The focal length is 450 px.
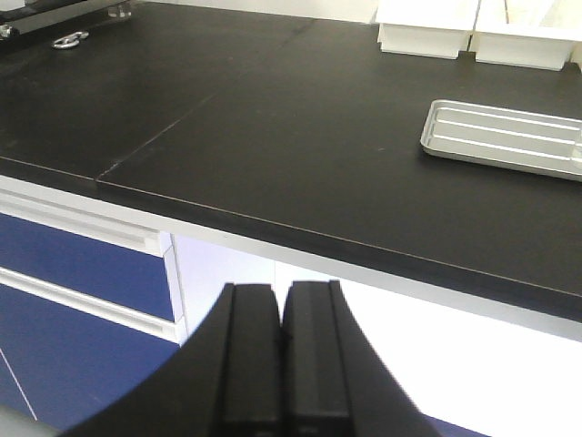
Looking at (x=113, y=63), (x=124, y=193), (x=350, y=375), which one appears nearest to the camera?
(x=350, y=375)

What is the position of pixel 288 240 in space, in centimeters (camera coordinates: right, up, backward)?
(0.4, -3.5, -38.4)

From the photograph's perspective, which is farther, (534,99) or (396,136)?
(534,99)

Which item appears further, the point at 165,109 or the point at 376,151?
the point at 165,109

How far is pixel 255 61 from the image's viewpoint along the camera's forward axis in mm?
738

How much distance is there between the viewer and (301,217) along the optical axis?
385 mm

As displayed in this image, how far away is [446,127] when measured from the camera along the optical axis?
53.0 centimetres

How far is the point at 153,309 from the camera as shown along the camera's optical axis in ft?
1.85

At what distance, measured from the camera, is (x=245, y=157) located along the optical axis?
1.545 ft

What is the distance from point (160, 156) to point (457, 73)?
0.48 m

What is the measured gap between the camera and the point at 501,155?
0.48 metres

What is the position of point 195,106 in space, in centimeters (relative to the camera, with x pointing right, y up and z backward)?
(-11.5, 12.2, -58.1)

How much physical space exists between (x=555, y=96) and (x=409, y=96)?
0.660ft

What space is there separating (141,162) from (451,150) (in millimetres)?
328

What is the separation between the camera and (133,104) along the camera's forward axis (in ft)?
1.92

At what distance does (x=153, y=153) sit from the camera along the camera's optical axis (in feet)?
1.57

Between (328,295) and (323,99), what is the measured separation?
20.83 inches

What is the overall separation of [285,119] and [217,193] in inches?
6.86

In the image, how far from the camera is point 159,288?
53.4 cm

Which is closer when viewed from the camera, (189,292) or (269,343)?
(269,343)

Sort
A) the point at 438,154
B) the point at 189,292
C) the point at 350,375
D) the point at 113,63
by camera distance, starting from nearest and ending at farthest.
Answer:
the point at 350,375 < the point at 438,154 < the point at 189,292 < the point at 113,63

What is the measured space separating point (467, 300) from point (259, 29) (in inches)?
28.77

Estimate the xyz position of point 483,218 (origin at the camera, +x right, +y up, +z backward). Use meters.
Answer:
(0.171, -0.015, -0.387)
